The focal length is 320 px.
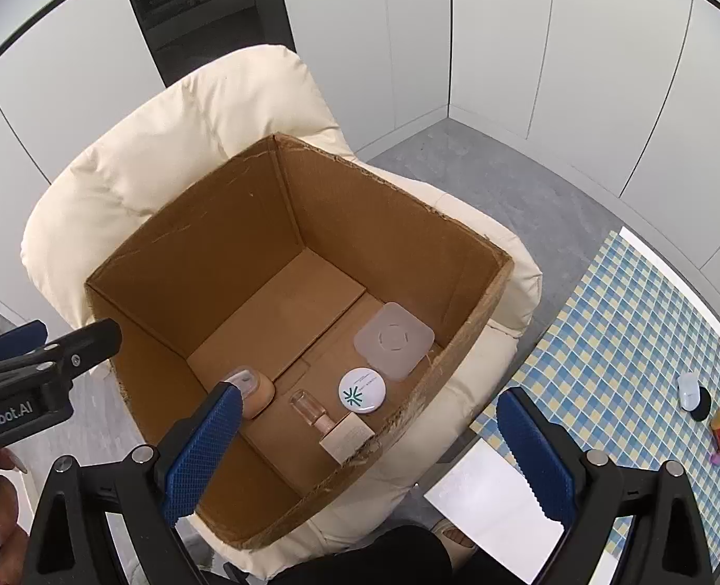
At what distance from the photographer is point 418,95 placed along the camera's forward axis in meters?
1.186

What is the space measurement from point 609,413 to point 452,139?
4.325ft

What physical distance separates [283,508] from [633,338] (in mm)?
493

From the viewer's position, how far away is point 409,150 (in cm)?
128.6

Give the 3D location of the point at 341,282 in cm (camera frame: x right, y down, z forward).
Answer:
(-2.7, -1.5, 47.0)

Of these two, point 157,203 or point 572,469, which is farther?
point 157,203

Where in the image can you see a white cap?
[689,389]

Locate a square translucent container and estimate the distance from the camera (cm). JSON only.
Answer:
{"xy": [393, 341], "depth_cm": 39.5}

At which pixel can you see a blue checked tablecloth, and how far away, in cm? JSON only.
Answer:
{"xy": [628, 333], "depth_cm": 33.8}

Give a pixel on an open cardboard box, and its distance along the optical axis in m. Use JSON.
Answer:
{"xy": [377, 187], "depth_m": 0.281}

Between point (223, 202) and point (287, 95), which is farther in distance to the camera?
point (287, 95)

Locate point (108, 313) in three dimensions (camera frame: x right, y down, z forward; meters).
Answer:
(-0.259, 0.021, 0.257)

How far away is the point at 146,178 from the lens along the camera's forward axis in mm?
353

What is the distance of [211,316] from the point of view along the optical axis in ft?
1.421

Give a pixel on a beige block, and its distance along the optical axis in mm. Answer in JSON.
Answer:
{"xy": [346, 438], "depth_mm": 317}

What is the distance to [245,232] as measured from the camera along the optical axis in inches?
15.76

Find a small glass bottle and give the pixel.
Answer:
(309, 408)

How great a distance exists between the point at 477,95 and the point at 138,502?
1.574m

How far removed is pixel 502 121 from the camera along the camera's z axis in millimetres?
1177

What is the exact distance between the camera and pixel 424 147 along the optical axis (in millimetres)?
1289

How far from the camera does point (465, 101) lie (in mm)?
1256

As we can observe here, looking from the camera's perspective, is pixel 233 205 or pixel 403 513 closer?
pixel 233 205

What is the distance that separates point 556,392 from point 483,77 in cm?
132.2
